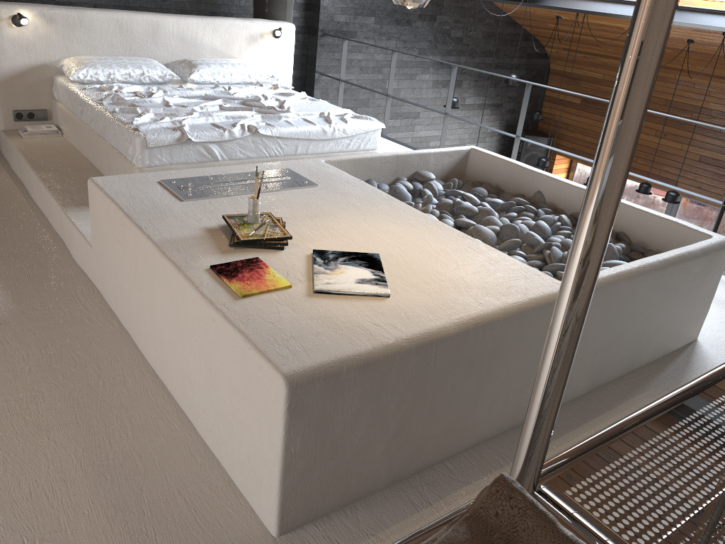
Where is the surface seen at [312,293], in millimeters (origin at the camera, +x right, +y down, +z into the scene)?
(-168, 77, 2117)

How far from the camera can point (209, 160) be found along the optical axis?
3.87 m

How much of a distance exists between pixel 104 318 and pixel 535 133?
29.1 ft

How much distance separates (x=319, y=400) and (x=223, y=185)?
1.57m

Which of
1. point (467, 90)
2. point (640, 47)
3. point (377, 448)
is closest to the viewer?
point (640, 47)

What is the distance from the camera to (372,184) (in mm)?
3895

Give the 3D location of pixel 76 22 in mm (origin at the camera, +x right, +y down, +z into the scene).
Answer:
(-2224, -1928, 4876)

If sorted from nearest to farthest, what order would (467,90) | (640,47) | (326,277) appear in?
(640,47), (326,277), (467,90)

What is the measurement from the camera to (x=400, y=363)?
6.27 ft

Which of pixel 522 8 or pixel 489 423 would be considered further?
pixel 522 8

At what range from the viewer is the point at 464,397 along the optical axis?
2.20 metres

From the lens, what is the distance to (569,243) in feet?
10.7

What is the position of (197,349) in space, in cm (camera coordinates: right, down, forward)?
(-56, 27, 213)

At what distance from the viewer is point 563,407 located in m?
2.67

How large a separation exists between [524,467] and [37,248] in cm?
361

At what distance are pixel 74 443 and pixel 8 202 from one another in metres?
2.53

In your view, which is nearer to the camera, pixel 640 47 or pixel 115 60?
pixel 640 47

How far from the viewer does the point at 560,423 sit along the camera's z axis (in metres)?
2.57

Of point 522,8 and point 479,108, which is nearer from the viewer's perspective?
point 522,8

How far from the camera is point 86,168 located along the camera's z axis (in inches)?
167

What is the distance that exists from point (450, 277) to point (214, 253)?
2.89 ft

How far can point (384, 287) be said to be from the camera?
2.18m

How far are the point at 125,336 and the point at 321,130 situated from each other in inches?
81.4
